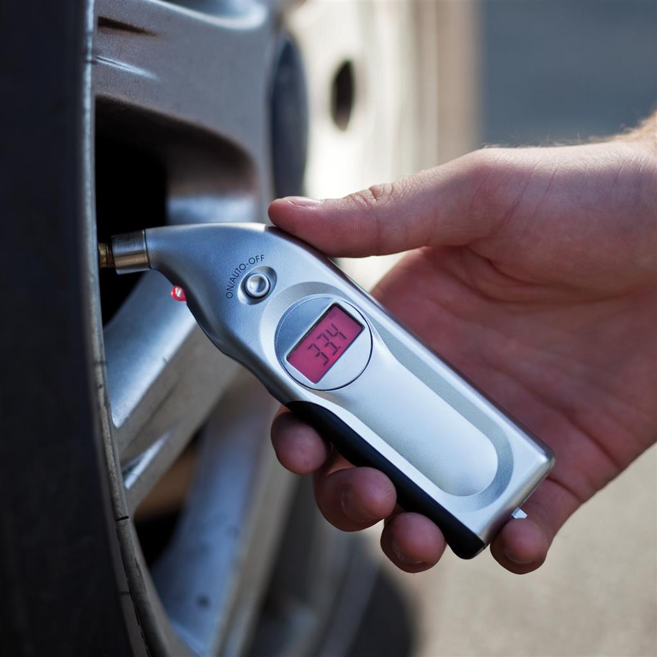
| the gauge nozzle at (124,253) depth estimate | 35.6 cm |
| measured distance the surface at (191,252) to the digital tire gauge at (349,371) | 5.6 cm |
| the digital tire gauge at (349,371) observed depth | 36.9 cm |
| depth order the surface at (4,309) vs the digital number readout at (324,343) - farther | the digital number readout at (324,343) |
| d(the black rubber grip at (401,482), the digital number readout at (324,343)) | 4.5 cm |
| farther item, the surface at (445,290) vs the surface at (243,257) | the surface at (445,290) |
| camera depth of the black rubber grip at (401,482) | 36.4 cm |
